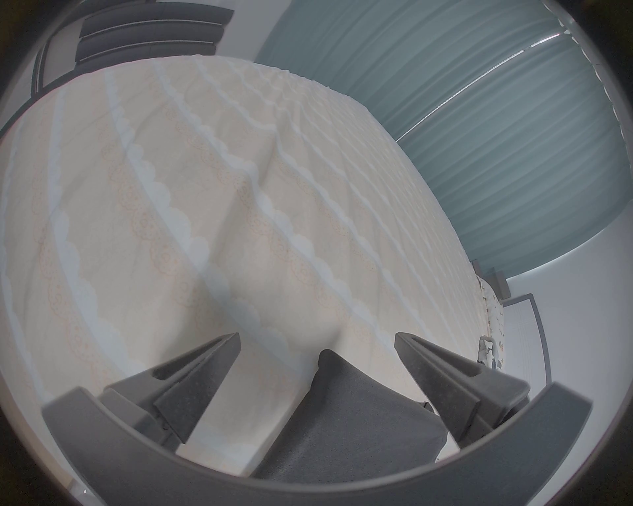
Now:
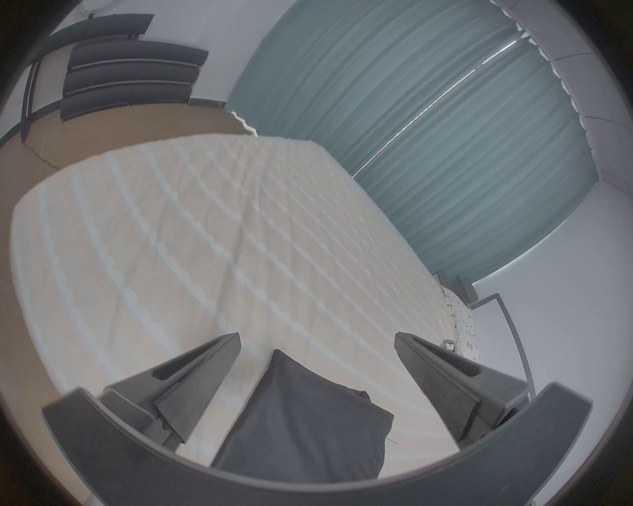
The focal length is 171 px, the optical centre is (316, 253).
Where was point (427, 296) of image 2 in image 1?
[469, 284]
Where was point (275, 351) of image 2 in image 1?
[324, 352]
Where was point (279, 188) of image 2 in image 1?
[324, 121]
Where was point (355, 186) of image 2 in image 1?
[400, 150]
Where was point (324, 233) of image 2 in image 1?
[380, 183]
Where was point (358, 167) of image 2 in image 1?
[400, 134]
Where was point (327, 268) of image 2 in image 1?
[389, 226]
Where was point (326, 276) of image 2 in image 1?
[389, 236]
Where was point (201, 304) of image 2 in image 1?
[182, 247]
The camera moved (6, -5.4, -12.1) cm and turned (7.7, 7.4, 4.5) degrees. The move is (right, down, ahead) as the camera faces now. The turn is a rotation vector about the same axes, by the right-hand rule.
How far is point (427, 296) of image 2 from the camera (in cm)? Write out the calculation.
In image 1: (469, 284)
Lens distortion: too large to triangulate
Depth by eye ≈ 88.7 cm
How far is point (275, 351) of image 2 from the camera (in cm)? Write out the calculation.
In image 1: (324, 352)
Lens distortion: too large to triangulate
Depth by eye ≈ 23.0 cm
